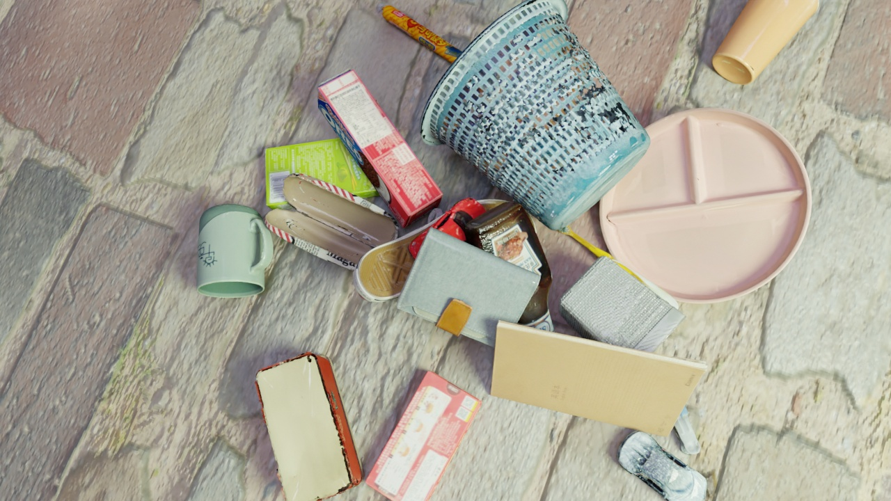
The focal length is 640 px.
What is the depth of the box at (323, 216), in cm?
80.9
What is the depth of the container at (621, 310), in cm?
73.9
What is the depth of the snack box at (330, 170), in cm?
86.6
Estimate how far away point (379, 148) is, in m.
0.79
